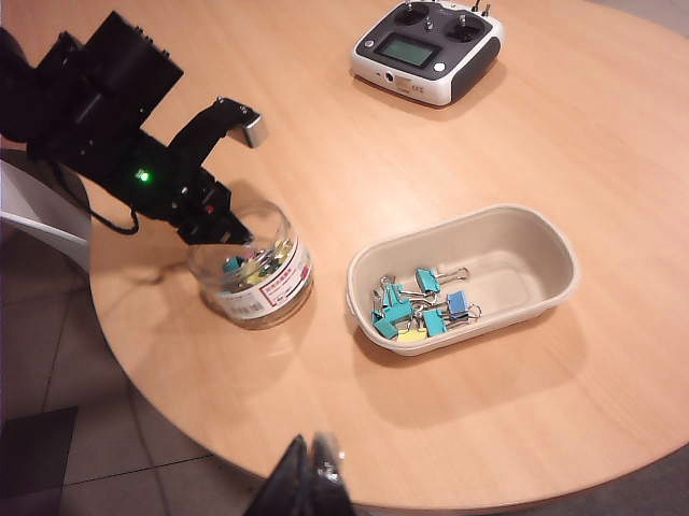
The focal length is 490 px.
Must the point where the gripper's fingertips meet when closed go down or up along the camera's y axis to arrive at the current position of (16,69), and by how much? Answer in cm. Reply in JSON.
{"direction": "up", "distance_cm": 15.1}

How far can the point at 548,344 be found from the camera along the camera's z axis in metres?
0.42

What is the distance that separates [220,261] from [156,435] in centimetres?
99.8

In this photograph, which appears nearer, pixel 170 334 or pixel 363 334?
pixel 363 334

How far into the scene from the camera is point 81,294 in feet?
5.08

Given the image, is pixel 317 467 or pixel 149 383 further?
pixel 149 383

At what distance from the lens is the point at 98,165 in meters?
0.36

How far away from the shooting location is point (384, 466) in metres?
0.38

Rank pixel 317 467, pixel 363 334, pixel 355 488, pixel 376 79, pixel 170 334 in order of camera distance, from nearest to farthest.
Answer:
pixel 317 467, pixel 355 488, pixel 363 334, pixel 170 334, pixel 376 79

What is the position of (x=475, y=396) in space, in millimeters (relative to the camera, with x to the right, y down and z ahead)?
(101, 114, 399)

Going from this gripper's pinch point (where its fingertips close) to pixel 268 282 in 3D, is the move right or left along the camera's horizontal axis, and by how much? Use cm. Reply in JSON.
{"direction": "left", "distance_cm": 6.2}

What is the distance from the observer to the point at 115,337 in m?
0.49

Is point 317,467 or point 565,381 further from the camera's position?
point 565,381

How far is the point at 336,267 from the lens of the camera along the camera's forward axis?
501 mm

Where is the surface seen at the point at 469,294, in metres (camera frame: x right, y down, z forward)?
(0.111, 0.035, 0.455)

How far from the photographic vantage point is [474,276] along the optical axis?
0.47 metres

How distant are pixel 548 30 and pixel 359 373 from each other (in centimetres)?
58.1

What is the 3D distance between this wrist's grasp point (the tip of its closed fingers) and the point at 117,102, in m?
0.33

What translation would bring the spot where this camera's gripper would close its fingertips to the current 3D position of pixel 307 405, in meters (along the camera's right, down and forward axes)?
(-0.028, 0.090, 0.319)

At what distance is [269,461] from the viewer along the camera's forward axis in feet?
1.28

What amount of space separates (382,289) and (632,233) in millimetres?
248

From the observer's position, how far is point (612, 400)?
381 millimetres

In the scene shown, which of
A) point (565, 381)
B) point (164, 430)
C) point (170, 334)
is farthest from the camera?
point (164, 430)

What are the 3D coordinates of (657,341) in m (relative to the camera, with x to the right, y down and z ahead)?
(0.252, 0.070, 0.404)

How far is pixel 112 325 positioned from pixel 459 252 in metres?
0.35

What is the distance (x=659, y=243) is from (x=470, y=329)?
221 millimetres

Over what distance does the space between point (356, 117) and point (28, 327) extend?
53.95 inches
